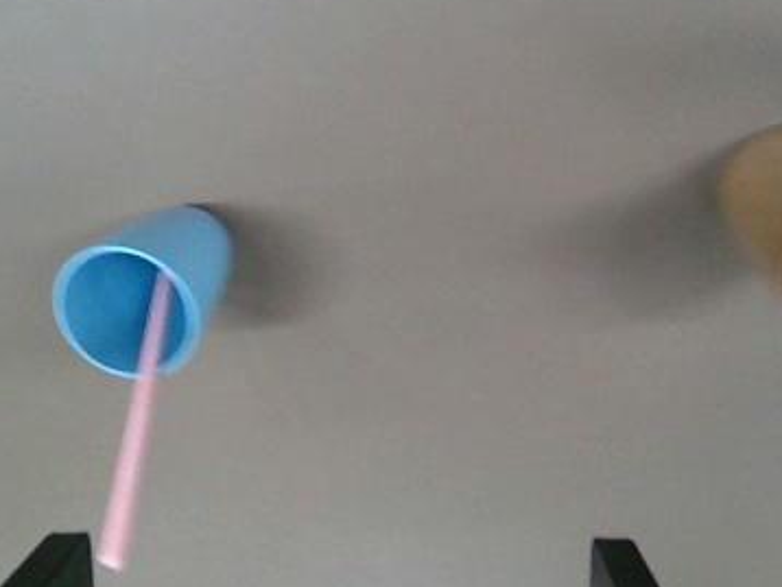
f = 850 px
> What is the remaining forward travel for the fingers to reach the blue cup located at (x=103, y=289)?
about 13.3 inches
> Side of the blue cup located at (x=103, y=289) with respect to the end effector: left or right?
left
